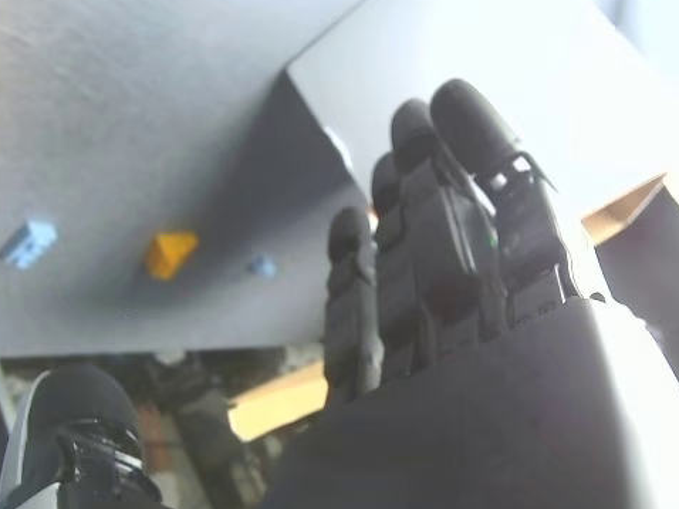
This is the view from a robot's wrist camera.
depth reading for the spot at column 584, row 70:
21.8 cm
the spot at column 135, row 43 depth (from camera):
23.5 cm
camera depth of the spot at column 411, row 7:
26.0 cm
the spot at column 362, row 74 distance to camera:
26.5 cm
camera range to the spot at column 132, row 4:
21.9 cm
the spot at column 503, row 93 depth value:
23.1 cm
